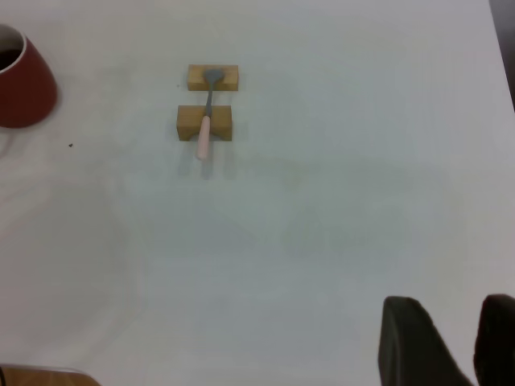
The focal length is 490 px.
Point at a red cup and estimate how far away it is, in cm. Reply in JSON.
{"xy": [27, 82], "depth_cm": 53.3}
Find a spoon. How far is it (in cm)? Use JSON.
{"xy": [212, 75], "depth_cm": 62.3}
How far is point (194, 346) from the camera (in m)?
0.469
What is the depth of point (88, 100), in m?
0.610
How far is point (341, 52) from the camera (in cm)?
66.2
